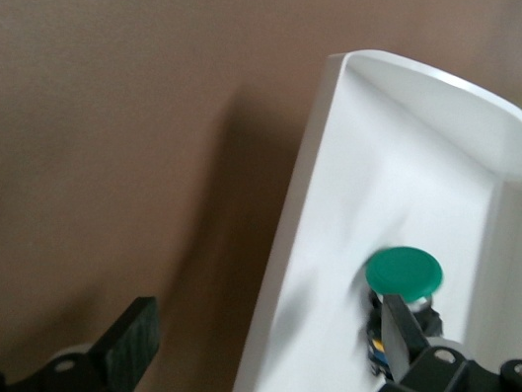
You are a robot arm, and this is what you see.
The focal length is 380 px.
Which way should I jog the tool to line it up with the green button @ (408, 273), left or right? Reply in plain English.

In the photo, the green button @ (408, 273) is found to the right of the gripper.

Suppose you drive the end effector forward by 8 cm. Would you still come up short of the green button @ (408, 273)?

No

